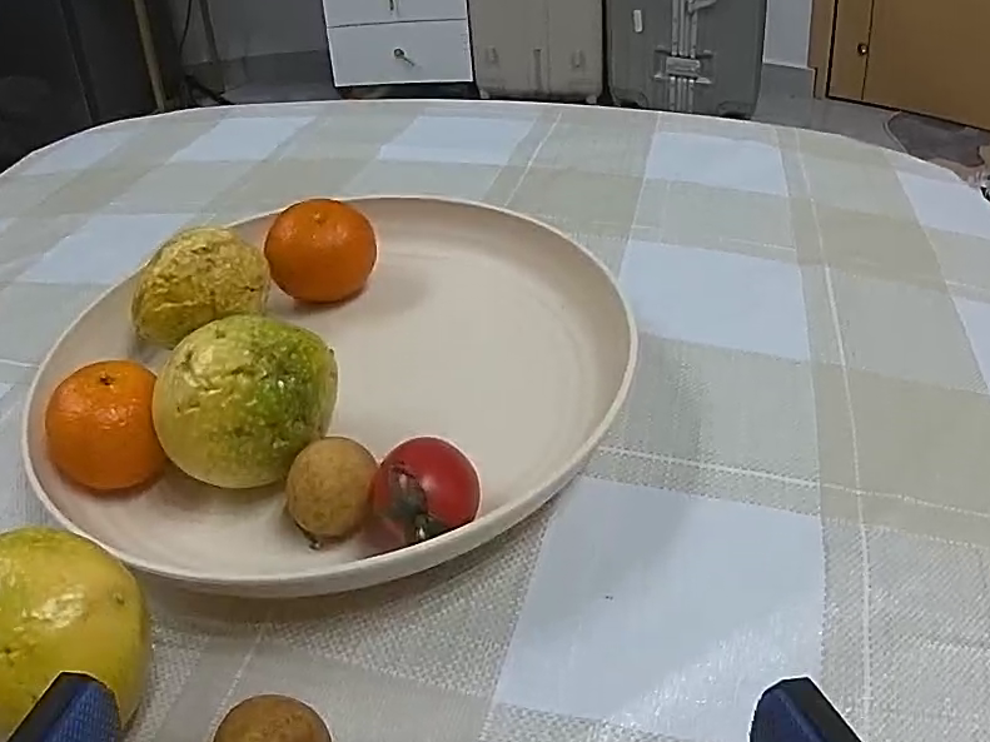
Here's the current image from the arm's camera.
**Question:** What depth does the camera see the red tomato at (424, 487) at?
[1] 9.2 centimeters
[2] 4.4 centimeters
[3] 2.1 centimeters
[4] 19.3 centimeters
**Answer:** [4]

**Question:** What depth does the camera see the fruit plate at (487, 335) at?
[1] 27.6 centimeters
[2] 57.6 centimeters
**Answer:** [1]

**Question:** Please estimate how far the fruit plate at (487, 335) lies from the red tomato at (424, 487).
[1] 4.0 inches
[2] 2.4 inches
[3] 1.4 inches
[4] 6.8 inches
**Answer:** [1]

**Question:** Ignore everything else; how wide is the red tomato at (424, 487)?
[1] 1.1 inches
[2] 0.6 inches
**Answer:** [1]

